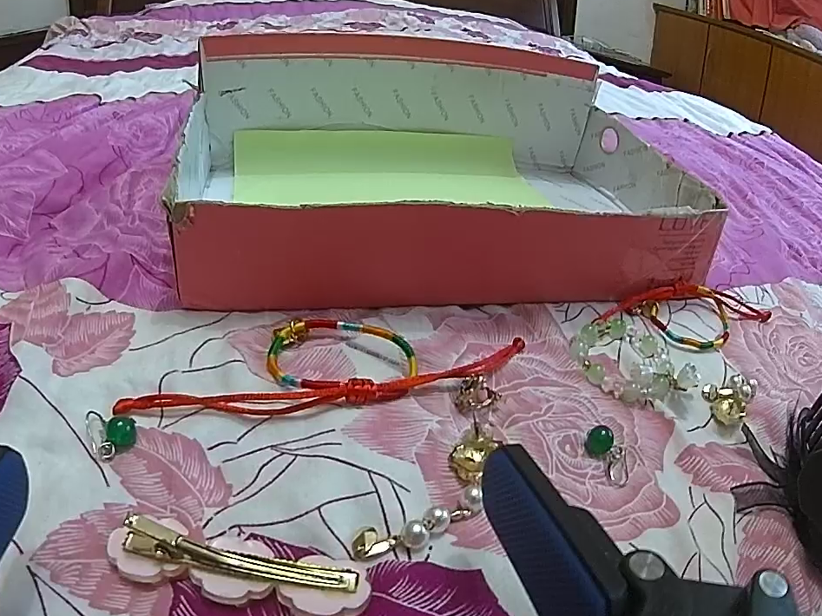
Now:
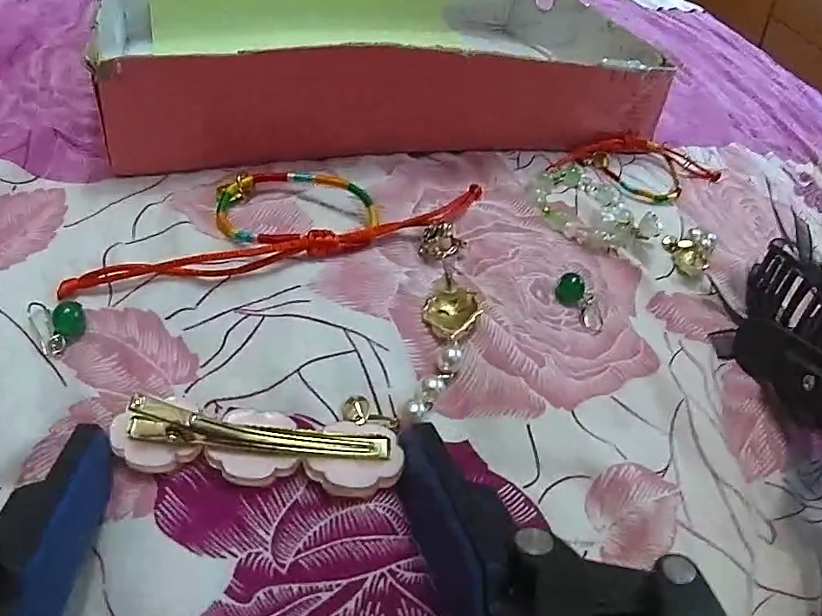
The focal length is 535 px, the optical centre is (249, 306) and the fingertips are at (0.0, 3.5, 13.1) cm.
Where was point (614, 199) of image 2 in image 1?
[658, 350]
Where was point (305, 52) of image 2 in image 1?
[363, 209]
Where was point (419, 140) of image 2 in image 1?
[470, 292]
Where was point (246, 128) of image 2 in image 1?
[304, 276]
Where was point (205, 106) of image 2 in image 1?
[267, 253]
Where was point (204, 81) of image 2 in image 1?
[267, 231]
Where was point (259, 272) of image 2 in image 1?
[299, 415]
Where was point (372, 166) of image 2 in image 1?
[422, 317]
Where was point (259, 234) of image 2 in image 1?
[303, 379]
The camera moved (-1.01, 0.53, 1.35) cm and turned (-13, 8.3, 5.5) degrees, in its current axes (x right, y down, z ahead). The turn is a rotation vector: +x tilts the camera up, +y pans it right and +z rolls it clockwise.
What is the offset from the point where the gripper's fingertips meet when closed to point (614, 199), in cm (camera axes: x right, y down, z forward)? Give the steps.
Same point in image 1: (658, 350)
Lens distortion: too large to triangulate
Depth by eye ≈ 18.5 cm
Right of the camera ≈ 15.5 cm
Down from the camera ≈ -4.5 cm
From the fingertips = (right, down, depth) - fingertips = (15.5, -4.5, 18.5) - (0.0, 3.5, 13.1) = (15.5, -8.0, 5.4) cm
Between the fingers? no
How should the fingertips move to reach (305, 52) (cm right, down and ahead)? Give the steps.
Same point in image 1: (363, 209)
Lens distortion: too large to triangulate
Depth by eye ≈ 16.0 cm
Right of the camera ≈ 1.8 cm
Down from the camera ≈ -8.3 cm
From the fingertips = (right, down, depth) - fingertips = (1.8, -8.3, 16.0) - (0.0, 3.5, 13.1) = (1.8, -11.8, 2.9) cm
Between the fingers? no
